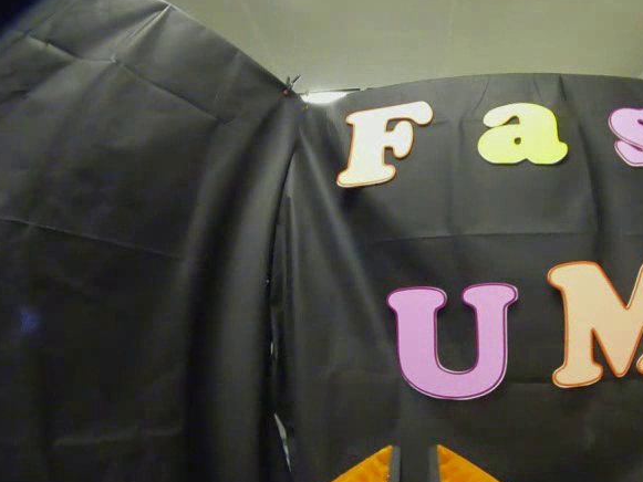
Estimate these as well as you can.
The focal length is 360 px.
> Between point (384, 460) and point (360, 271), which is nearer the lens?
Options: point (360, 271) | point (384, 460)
point (384, 460)
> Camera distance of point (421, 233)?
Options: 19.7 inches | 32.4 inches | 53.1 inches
32.4 inches
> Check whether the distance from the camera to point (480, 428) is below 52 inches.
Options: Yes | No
Yes
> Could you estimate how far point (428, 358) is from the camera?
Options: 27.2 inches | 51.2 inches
27.2 inches
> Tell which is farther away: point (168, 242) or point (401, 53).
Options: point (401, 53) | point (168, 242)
point (401, 53)
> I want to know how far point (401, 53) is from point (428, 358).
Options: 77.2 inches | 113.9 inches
77.2 inches
